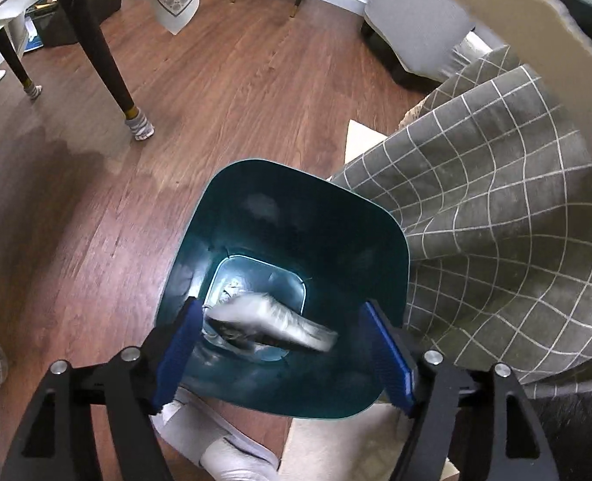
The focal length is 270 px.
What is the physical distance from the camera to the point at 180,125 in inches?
21.99

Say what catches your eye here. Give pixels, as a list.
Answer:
- blurred wrapper (273,323)
- teal trash bin (213,214)

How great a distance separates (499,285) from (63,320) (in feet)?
2.275

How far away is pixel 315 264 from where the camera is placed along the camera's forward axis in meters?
0.463

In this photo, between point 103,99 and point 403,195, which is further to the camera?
point 103,99

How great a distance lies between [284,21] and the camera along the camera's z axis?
2.824 ft

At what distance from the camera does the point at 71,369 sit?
54 mm

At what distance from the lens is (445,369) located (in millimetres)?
67

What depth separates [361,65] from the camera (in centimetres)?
87.5

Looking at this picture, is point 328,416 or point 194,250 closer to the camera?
point 328,416

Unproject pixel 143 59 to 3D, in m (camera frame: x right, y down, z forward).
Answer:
(-0.479, -0.581, 0.596)

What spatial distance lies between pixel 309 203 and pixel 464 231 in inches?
6.91

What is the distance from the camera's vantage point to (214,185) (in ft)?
0.790

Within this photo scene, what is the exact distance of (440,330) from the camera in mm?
285

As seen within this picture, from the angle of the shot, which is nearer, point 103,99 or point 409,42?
point 103,99

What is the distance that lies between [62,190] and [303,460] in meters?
0.784

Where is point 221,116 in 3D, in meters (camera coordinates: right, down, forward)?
(-0.185, -0.315, 0.602)

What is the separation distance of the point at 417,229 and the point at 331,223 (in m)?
0.108
